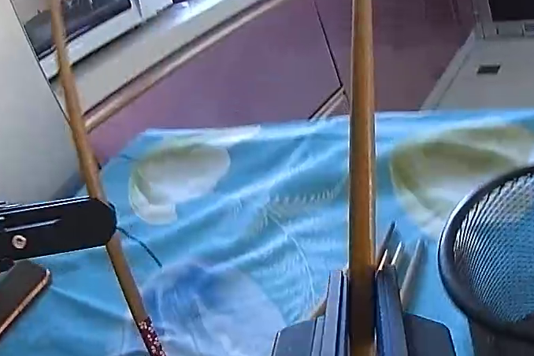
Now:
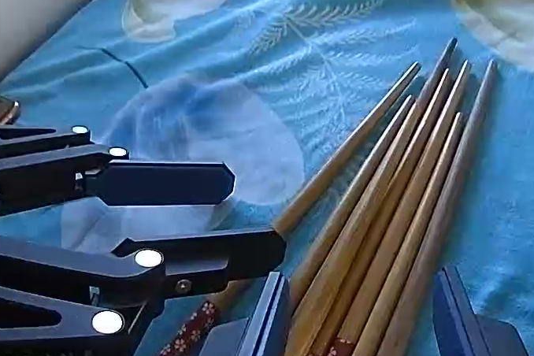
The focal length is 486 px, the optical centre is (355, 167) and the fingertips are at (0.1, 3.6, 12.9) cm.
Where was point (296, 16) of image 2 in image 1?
[274, 207]
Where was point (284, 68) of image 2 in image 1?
[268, 254]
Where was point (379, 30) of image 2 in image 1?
[337, 217]
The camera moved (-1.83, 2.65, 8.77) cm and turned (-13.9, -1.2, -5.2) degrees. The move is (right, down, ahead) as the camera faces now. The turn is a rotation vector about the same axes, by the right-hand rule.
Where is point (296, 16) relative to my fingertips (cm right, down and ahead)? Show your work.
Match in image 1: (274, 207)
Lens distortion: too large to triangulate
Depth ≈ 28.9 cm
Right of the camera ≈ -3.7 cm
Down from the camera ≈ -9.3 cm
Offset = (right, down, depth) − fingertips = (-3.7, -9.3, 28.9) − (0.1, 3.6, 12.9) = (-3.8, -12.9, 16.0) cm
Between the fingers? no
